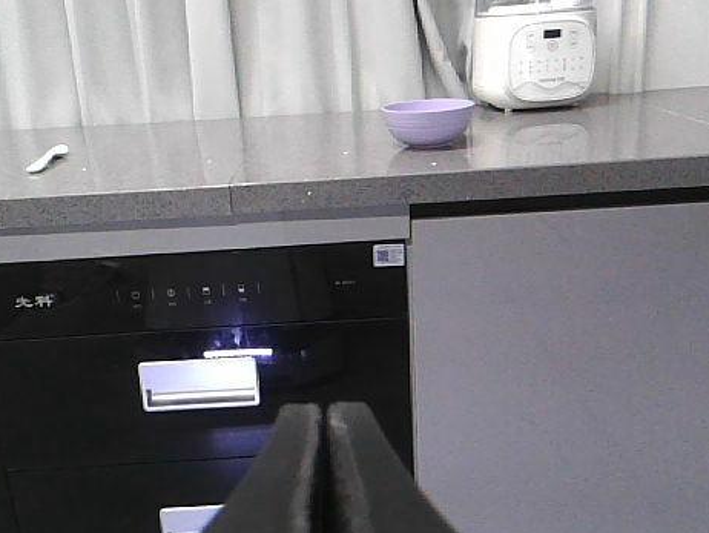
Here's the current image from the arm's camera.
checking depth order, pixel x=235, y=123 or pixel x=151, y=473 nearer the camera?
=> Pixel x=151, y=473, I think.
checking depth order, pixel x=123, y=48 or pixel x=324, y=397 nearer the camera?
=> Pixel x=324, y=397, I think.
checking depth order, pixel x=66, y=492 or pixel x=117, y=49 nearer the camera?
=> Pixel x=66, y=492, I think.
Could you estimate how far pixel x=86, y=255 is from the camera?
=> Roughly 1000 mm from the viewpoint.
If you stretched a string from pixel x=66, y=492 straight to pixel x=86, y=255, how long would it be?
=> About 376 mm, straight-line.
